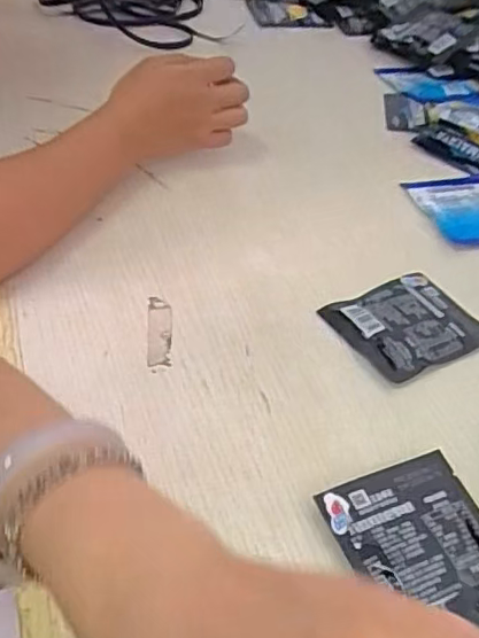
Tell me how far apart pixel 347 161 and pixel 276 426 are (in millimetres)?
347

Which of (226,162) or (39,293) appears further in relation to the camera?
(226,162)

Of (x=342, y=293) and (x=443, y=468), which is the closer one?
(x=443, y=468)

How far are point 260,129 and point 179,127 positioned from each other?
0.367 feet

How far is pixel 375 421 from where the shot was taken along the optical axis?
422 millimetres

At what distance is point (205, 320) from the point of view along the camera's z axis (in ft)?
1.586

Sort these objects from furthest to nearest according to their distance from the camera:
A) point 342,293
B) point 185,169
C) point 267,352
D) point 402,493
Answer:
1. point 185,169
2. point 342,293
3. point 267,352
4. point 402,493

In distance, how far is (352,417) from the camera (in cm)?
42.7

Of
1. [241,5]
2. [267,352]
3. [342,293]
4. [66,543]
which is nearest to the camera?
[66,543]

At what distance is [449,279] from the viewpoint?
53.6 cm

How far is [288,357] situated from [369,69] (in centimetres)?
51.2

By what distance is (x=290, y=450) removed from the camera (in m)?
0.407

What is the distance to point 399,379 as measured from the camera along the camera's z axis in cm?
45.1

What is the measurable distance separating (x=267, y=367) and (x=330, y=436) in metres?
0.067

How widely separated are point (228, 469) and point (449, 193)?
14.62 inches

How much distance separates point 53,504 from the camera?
0.217 metres

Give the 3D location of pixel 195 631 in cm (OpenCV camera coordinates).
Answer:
(-1.1, 8.1, 16.8)

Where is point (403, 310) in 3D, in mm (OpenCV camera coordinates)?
(124, -6, 497)

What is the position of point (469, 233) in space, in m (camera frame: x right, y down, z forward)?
(0.203, -0.075, 0.582)

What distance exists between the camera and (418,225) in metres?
0.591

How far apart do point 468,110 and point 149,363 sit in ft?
1.534

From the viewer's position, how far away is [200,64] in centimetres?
57.9

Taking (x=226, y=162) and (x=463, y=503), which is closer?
(x=463, y=503)
